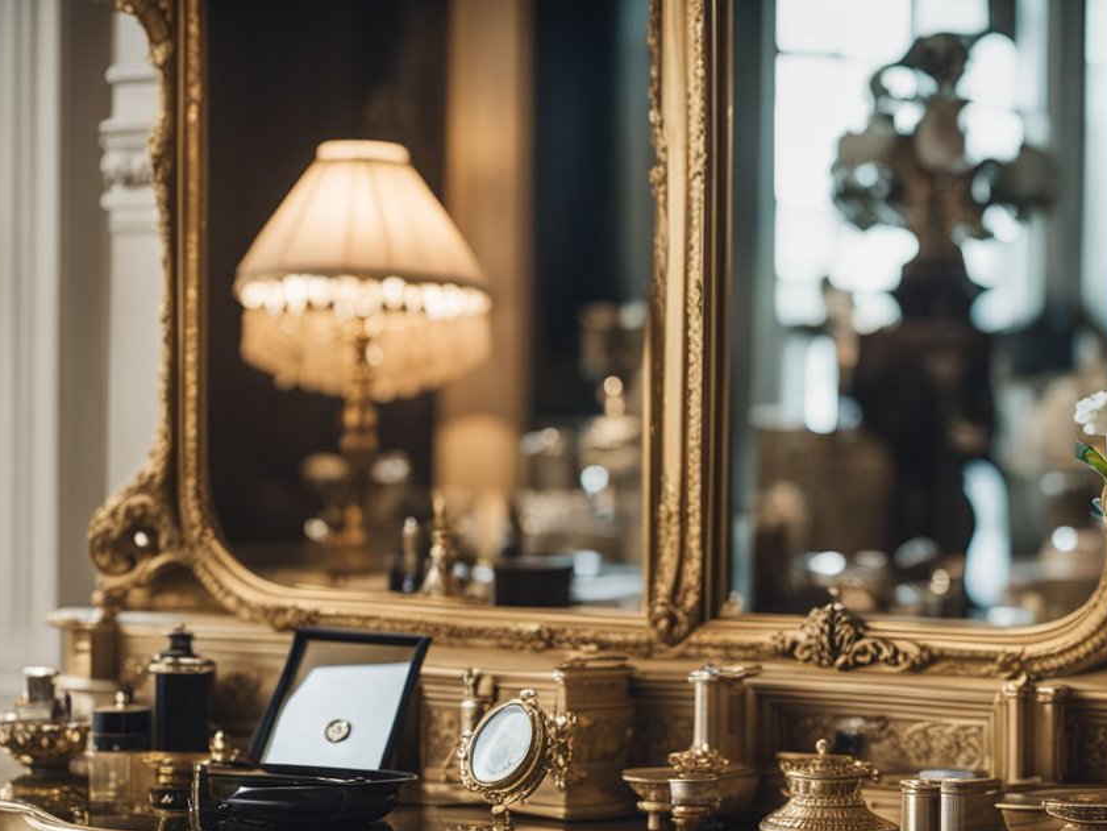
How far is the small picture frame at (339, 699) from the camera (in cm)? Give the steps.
Opposite edges: (251, 757), (429, 640)
True size: about 33.7 cm
Size in the image = sqrt((429 - 251)^2 + (757 - 640)^2) = 213 px
Focal length: about 1980 px
Distance = focal length * true size / size in the image = 1980 * 33.7 / 213 = 313.3 cm
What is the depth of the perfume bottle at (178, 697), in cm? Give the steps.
Opposite edges: (182, 626), (182, 753)
True size: about 20.6 cm
Size in the image = 753 - 626 = 127 px
Distance = focal length * true size / size in the image = 1980 * 20.6 / 127 = 321.2 cm
